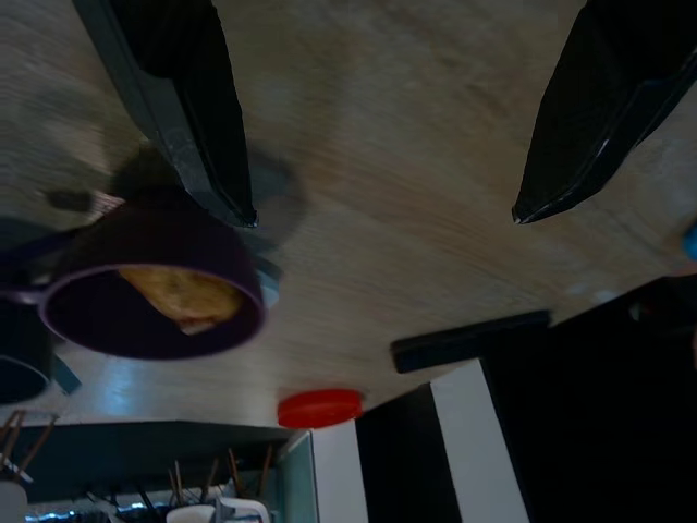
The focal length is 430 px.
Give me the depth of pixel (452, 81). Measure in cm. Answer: 19.3 centimeters
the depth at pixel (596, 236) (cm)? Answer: 33.8 centimeters
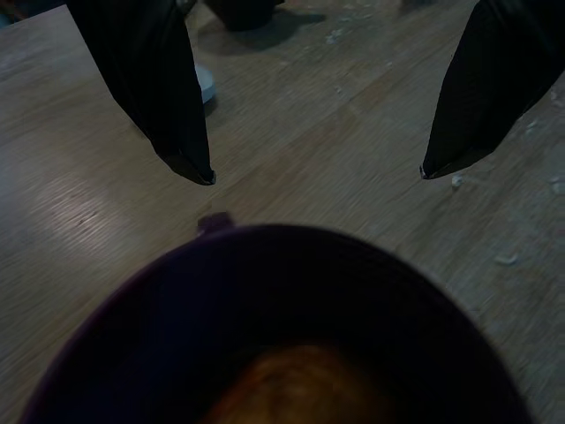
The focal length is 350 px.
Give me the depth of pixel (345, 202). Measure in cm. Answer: 15.8 centimeters
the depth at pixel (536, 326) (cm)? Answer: 11.7 centimeters
